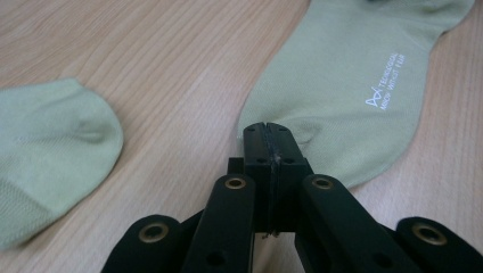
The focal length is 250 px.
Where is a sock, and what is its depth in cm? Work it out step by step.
Position in the image: (342, 85)
Opposite edges: (287, 42), (421, 103)
Apparent size = √((421 − 287)² + (103 − 42)²) = 147 px
Actual size ≈ 7.9 cm
Depth = focal length × actual size / apparent size = 250 × 7.9 / 147 = 13.4 cm
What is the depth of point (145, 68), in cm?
14.6
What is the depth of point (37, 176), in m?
0.108
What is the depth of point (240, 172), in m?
0.083
